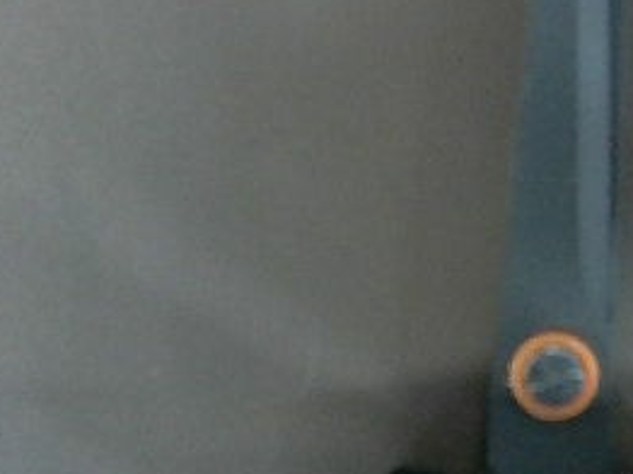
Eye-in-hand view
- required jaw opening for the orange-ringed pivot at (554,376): 1 centimeter.
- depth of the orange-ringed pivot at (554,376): 13 centimeters.
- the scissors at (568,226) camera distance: 13 centimeters.
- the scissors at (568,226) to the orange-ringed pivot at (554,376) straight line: 2 centimeters.
